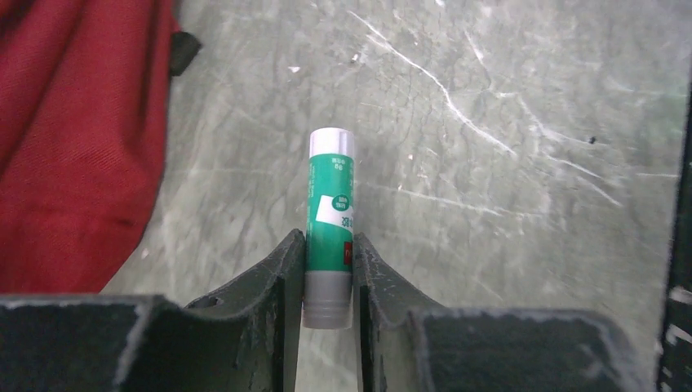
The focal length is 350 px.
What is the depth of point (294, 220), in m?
0.186
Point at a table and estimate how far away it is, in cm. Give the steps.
Position in the image: (506, 204)
Edges: (170, 108), (675, 192)
Size in the image = √((675 − 170)² + (192 − 108)²) = 512 px
Real size ≈ 27.6 cm
Distance = focal length × real size ÷ size in the image = 350 × 27.6 ÷ 512 = 18.9 cm
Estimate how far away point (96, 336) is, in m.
0.032
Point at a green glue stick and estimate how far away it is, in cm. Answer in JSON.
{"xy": [330, 196], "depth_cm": 13.4}
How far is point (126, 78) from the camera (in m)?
0.177
